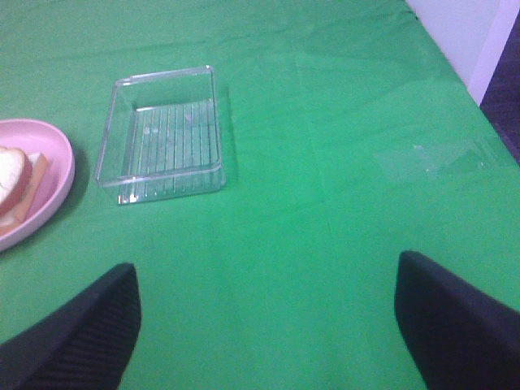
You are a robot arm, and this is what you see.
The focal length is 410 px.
Q: The bread slice at 15,164 closer than 240 millimeters to the fingertips? (Y/N)
A: N.
